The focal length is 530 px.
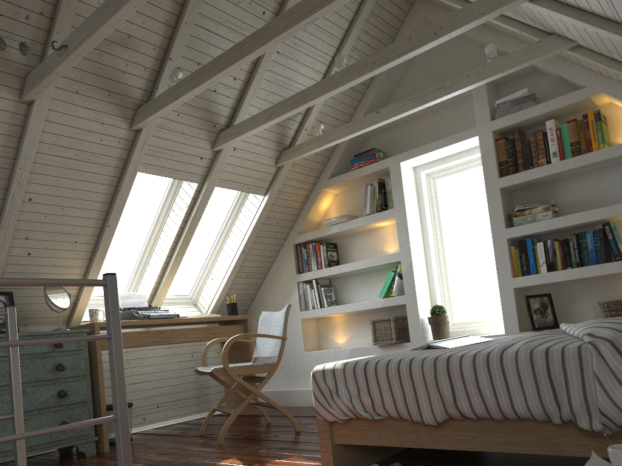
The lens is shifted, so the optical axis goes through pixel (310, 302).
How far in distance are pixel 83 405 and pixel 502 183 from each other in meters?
2.95

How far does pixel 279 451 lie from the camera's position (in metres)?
2.74

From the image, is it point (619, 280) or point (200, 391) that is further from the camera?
point (200, 391)

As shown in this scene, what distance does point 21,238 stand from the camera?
3.12m

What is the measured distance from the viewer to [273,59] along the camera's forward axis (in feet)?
11.2

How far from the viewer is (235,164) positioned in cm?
377

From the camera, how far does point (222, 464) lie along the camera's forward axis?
256cm

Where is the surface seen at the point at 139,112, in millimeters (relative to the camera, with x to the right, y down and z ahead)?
(-974, -1079, 3033)

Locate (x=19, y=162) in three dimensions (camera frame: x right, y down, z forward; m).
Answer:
(-1.52, -0.73, 2.79)

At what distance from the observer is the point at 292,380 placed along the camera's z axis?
4.66 m

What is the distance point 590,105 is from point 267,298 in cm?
287

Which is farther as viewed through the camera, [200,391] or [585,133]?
[200,391]

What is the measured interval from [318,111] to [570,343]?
284 cm

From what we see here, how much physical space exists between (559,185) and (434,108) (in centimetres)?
109

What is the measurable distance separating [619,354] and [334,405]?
97 centimetres

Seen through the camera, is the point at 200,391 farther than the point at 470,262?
Yes

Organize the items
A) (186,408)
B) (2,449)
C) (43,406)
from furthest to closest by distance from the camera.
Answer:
1. (186,408)
2. (43,406)
3. (2,449)

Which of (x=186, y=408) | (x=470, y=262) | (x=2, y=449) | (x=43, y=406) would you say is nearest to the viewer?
(x=2, y=449)

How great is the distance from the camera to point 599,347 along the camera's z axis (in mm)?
1399

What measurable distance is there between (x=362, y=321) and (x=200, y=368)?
4.86 feet

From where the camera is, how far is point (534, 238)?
3.39 meters

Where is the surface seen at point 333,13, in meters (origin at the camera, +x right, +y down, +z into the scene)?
(0.15, -1.87, 3.46)

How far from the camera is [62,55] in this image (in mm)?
2343
